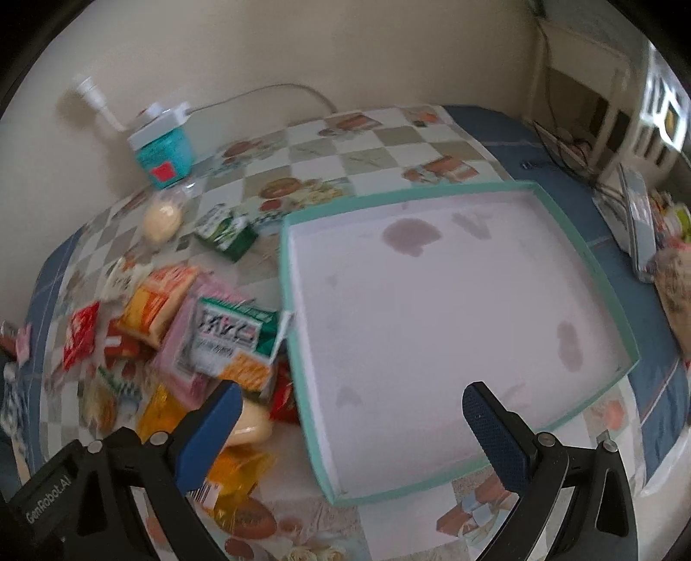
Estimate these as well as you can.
Q1. Check which of the spot at pixel column 187, row 408 and the spot at pixel column 376, row 212 is farther from the camera.
A1. The spot at pixel column 376, row 212, I'd say.

Q2. Would you say the spot at pixel column 534, row 314 sits under 100 mm away from the camera? Answer yes or no.
A2. No

Q3. Is the spot at pixel column 369, row 491 more in the foreground than the spot at pixel column 513, row 332? Answer yes or no.
A3. Yes

Q4. Can you see whether the spot at pixel column 355, row 504 or the spot at pixel column 321, row 437 is farther from the camera?
A4. The spot at pixel column 321, row 437 lies farther out.

Q5. Estimate the real-world distance between the spot at pixel column 376, row 212 and the spot at pixel column 187, row 408. I need it in mm.
A5. Around 242 mm, point to point.

